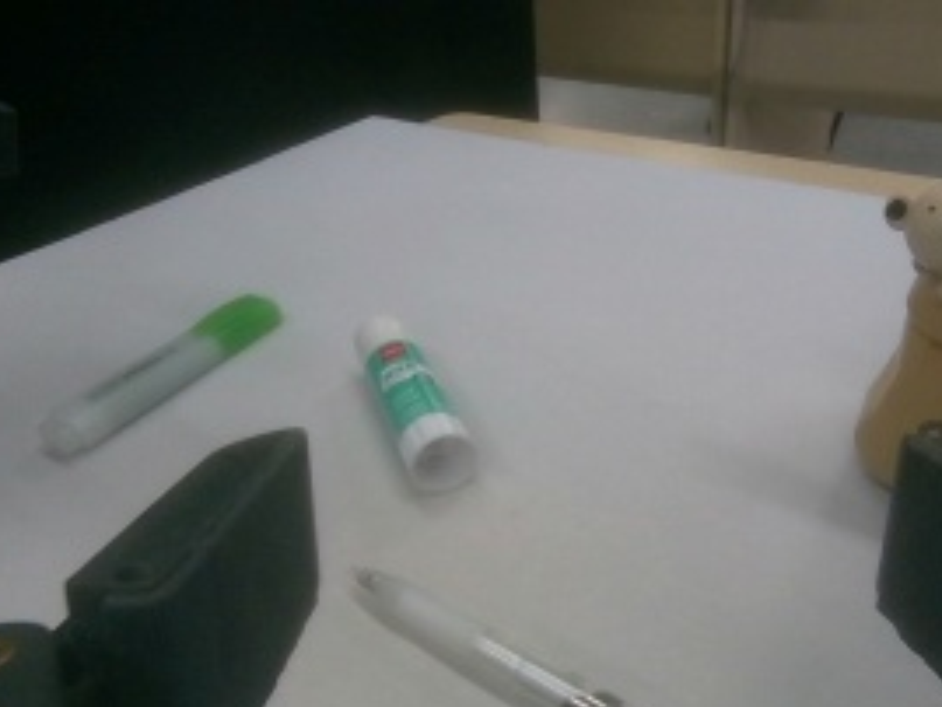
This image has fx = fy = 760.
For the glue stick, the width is 2 centimetres.
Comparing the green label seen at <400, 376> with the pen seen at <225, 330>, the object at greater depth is the pen.
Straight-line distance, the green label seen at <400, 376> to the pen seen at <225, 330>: 12 centimetres.
